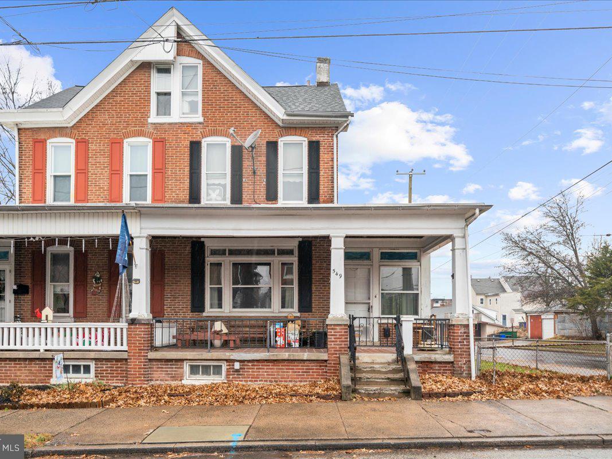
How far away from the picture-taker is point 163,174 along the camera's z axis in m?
15.1

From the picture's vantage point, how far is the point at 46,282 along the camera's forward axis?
15240 millimetres

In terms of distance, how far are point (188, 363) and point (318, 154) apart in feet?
21.4

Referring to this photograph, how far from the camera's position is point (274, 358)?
1217 cm

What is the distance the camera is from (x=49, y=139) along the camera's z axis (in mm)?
15265

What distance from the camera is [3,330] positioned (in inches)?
519

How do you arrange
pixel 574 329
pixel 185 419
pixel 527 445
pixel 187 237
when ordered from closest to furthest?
pixel 527 445, pixel 185 419, pixel 187 237, pixel 574 329

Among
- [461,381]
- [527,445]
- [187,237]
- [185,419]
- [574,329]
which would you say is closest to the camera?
[527,445]

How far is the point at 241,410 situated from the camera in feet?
33.6

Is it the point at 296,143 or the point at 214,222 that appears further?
the point at 296,143

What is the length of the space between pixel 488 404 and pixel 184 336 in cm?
714

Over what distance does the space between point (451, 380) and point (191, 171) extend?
27.9ft

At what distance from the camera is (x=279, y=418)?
9.50 m

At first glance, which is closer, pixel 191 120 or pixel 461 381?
pixel 461 381

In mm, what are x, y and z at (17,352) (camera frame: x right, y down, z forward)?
(-6604, 2816, 12511)

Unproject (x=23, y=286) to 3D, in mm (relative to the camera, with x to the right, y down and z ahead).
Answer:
(-7823, 1582, 15157)

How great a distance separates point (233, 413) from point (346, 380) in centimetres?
242

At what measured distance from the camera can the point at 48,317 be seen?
525 inches

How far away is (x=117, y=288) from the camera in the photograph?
13.5 metres

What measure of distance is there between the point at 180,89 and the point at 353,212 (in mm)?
6360

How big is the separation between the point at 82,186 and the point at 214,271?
4.30m

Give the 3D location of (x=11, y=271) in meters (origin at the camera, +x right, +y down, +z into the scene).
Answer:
(-8.27, 1.18, 15.33)

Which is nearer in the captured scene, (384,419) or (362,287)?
(384,419)
